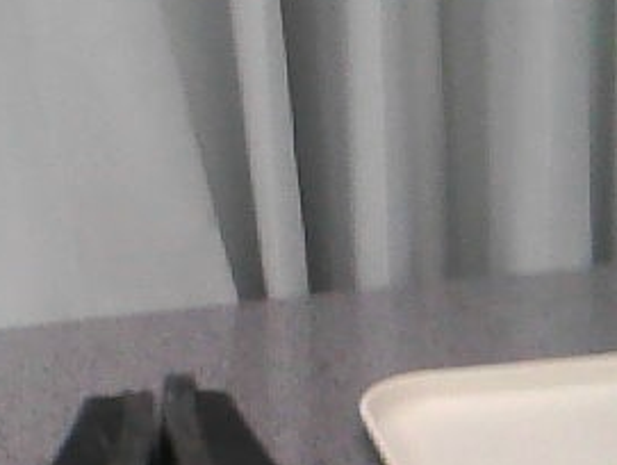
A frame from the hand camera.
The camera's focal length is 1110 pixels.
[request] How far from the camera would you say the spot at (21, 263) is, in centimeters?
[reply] approximately 62.6 centimeters
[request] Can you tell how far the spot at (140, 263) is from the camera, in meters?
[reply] approximately 0.637 meters
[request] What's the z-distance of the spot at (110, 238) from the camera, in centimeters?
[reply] approximately 62.8 centimeters
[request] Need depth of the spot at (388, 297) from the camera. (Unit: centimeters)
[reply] approximately 64.5 centimeters
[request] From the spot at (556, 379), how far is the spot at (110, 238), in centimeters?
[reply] approximately 26.2 centimeters
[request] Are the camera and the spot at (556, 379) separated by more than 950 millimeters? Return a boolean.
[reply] false
